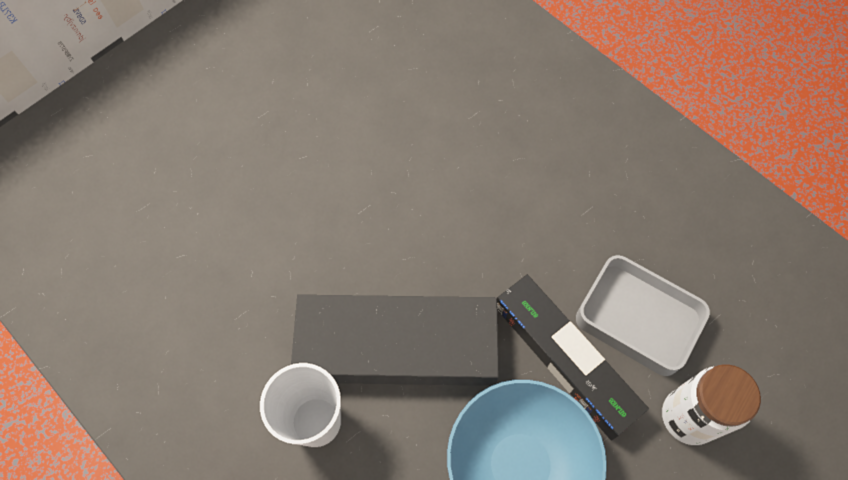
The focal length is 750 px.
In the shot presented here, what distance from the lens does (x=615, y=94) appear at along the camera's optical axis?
99.1 cm

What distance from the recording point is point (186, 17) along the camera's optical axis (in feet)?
3.438

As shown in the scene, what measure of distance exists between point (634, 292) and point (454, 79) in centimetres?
36.6

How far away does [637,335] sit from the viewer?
2.818 ft

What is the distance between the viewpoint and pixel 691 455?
0.809 m

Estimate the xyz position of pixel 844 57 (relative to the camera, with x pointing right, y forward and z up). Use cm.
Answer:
(111.7, 199.0, 48.5)

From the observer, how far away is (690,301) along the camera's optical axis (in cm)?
85.9

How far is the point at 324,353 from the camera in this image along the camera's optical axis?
2.667 feet

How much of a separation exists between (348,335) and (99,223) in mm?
357

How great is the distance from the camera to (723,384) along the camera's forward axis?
714mm

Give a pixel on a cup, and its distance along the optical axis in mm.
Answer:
(302, 405), 830 mm

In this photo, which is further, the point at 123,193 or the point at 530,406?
the point at 123,193

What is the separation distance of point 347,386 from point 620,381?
0.983 ft

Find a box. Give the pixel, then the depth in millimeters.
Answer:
(398, 339), 818 millimeters

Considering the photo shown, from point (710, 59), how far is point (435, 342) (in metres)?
1.514

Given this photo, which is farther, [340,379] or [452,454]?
[340,379]

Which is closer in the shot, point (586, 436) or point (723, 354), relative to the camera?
point (586, 436)

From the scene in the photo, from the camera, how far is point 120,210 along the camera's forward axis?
93.1cm

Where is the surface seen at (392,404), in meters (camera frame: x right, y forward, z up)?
(-0.035, 0.834, -0.183)
